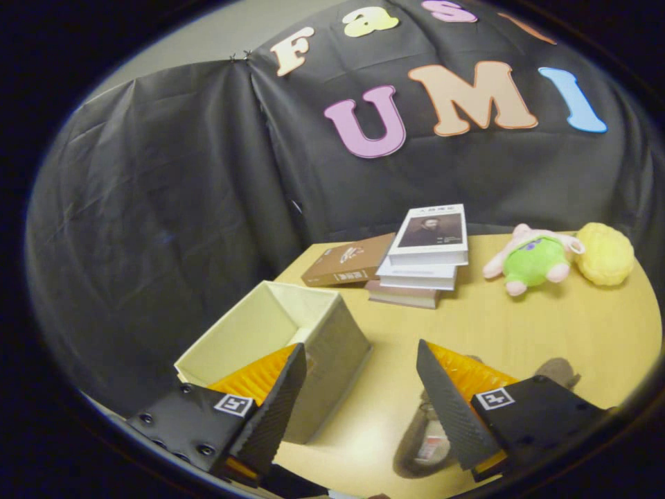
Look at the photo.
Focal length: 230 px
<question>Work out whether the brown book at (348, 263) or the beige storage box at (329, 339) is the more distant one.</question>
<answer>brown book</answer>
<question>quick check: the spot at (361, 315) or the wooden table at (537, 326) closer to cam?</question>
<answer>wooden table at (537, 326)</answer>
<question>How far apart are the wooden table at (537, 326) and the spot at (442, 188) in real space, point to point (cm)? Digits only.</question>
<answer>64.0</answer>
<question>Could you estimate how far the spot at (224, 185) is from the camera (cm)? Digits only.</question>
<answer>86.1</answer>
